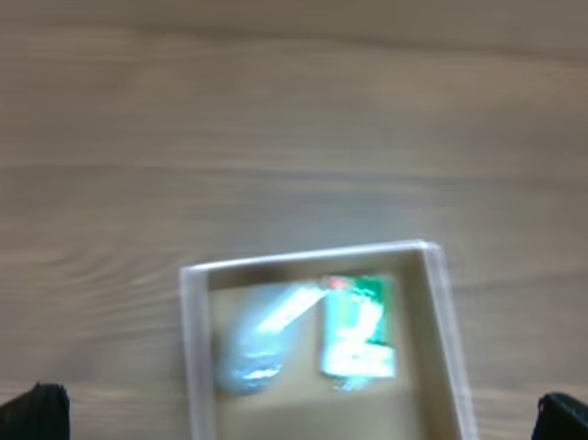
In the gripper's forward direction, the gap from the tips to the green packet measures 27.8cm.
The arm's lateral step to align the jaws with the green packet is 4.7cm to the right.
